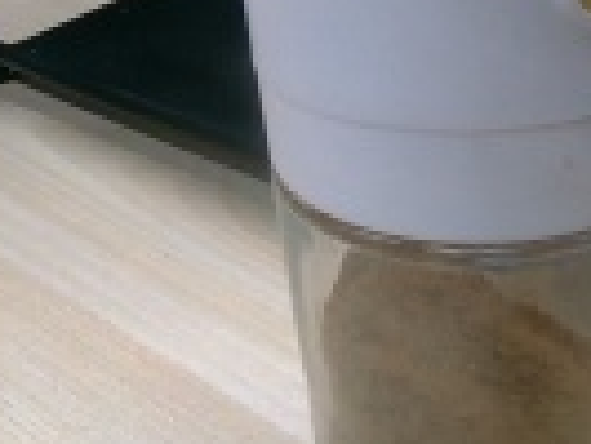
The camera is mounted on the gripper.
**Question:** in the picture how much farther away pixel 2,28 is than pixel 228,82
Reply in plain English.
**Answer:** Approximately 10.5 centimetres.

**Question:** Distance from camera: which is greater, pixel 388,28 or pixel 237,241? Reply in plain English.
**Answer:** Looks like pixel 237,241.

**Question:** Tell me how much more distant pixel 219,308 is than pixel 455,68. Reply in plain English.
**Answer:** About 15.4 centimetres.

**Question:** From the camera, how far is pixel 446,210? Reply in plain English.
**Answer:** 11.5 centimetres, roughly.

